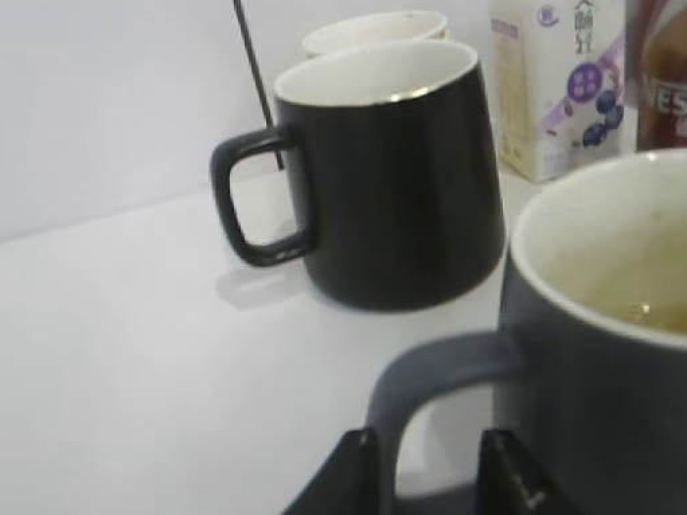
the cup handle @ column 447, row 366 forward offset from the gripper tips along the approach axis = 0.7 in.
